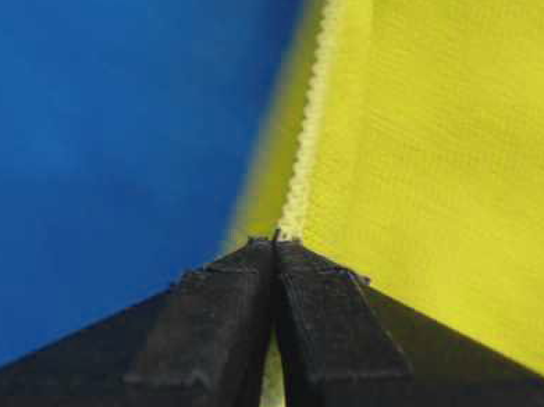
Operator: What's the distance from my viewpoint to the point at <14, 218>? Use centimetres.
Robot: Its depth is about 21.1 cm.
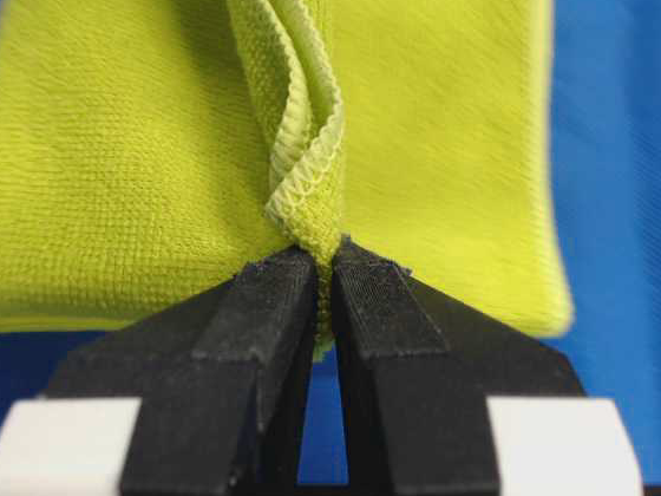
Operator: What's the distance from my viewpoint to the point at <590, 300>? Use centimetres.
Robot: Its depth is about 17.8 cm.
